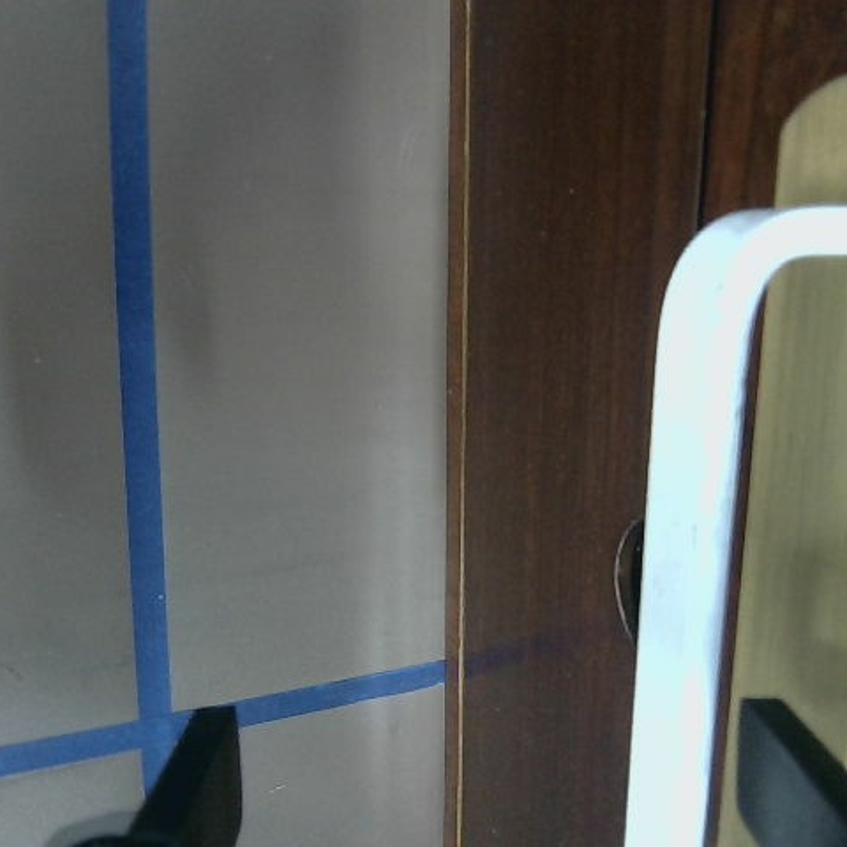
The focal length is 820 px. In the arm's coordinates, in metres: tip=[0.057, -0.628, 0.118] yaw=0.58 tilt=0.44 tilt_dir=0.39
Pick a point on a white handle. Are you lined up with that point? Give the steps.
White handle: at (696, 532)
Spot straight below the gripper: (300, 537)
Offset right in the image ≈ 0.019 m
Offset up in the image ≈ 0.045 m
Image right, in the arm's axes = (cos(yaw), sin(yaw)) = (cos(0.58), sin(0.58)) = (0.836, 0.548)
Image up, in the arm's axes = (-sin(yaw), cos(yaw)) = (-0.548, 0.836)
Move = offset right * image right + offset up * image up = 0.019 * (0.836, 0.548) + 0.045 * (-0.548, 0.836) = (-0.009, 0.048) m
New position = tip + move = (0.057, -0.628) + (-0.009, 0.048) = (0.048, -0.580) m
Length of the move = sqrt((-0.009)^2 + 0.048^2) = 0.049 m
Lined up (within 0.02 m)? 0.049 >= 0.02, so no
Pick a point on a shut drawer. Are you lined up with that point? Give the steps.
Shut drawer: at (749, 73)
Spot straight below the gripper: (300, 537)
Offset right in the image ≈ 0.053 m
Offset up in the image ≈ 0.122 m
Image right, in the arm's axes = (cos(yaw), sin(yaw)) = (cos(0.58), sin(0.58)) = (0.836, 0.548)
Image up, in the arm's axes = (-sin(yaw), cos(yaw)) = (-0.548, 0.836)
Move = offset right * image right + offset up * image up = 0.053 * (0.836, 0.548) + 0.122 * (-0.548, 0.836) = (-0.023, 0.131) m
New position = tip + move = (0.057, -0.628) + (-0.023, 0.131) = (0.034, -0.497) m
Length of the move = sqrt((-0.023)^2 + 0.131^2) = 0.133 m
Lined up (within 0.02 m)? 0.133 >= 0.02, so no
